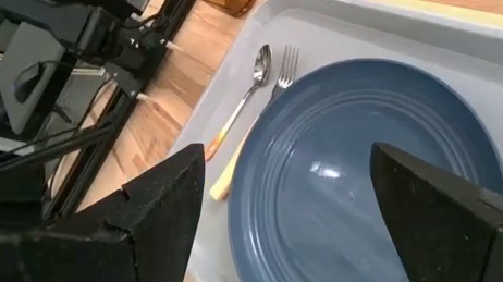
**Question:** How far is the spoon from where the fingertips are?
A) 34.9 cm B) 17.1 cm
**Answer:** A

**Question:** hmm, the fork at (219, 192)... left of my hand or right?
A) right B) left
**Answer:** B

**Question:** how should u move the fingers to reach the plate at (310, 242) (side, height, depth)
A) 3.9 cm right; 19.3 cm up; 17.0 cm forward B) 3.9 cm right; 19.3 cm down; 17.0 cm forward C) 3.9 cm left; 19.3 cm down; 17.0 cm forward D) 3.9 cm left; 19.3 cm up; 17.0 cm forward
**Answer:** B

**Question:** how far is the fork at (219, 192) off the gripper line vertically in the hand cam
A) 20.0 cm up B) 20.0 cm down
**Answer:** B

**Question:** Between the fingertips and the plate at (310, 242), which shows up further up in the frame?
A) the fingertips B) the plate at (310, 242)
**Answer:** A

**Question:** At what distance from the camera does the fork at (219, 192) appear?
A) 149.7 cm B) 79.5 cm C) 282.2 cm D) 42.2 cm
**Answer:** D

